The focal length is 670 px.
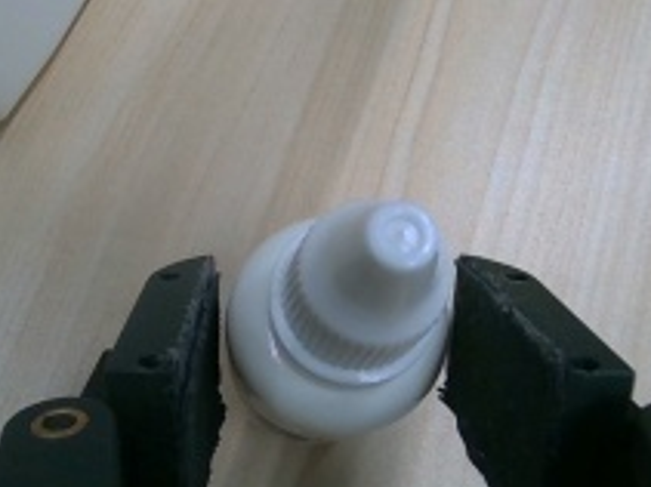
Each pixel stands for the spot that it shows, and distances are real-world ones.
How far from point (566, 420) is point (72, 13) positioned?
0.426 ft

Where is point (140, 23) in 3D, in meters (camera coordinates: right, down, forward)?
(-0.044, -0.052, 0.157)

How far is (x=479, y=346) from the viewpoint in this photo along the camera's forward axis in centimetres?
9.3

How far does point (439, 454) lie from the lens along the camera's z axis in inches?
5.42

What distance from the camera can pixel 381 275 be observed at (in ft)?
0.253

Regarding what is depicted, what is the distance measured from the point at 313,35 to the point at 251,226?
51 mm

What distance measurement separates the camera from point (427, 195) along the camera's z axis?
0.506 feet

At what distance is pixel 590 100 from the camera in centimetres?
16.8

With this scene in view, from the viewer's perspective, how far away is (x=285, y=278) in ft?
0.295

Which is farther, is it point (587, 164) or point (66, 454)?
point (587, 164)

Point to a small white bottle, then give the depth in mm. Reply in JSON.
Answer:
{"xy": [340, 325], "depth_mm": 82}

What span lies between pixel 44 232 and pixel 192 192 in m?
0.033

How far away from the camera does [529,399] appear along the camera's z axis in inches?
3.10

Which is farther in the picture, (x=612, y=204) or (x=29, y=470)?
(x=612, y=204)

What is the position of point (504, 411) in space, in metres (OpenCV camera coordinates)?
(0.022, 0.021, 0.085)

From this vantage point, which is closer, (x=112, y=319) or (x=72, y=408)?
(x=72, y=408)

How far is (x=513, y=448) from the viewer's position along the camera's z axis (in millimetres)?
82

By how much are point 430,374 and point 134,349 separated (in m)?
0.042
